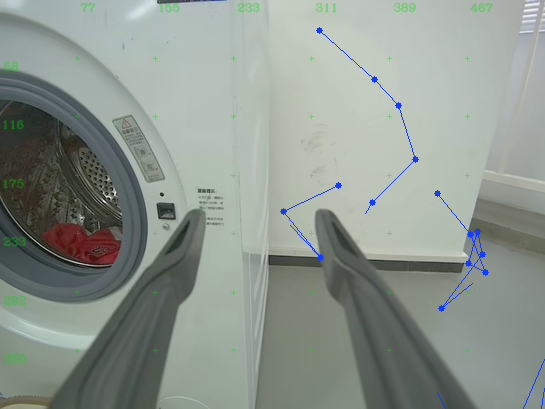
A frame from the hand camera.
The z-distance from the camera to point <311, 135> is 0.890 m.
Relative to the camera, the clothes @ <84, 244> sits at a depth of 0.623 m.
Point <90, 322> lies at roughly 0.450 m from the camera.
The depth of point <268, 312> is 0.852 m.
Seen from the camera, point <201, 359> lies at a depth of 0.435 m.
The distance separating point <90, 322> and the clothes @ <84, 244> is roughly 0.240 m.
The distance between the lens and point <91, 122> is 0.318 m.
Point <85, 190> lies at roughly 0.727 m from the camera.
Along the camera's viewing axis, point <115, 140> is 0.326 m out.
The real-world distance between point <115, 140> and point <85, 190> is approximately 0.513 m.
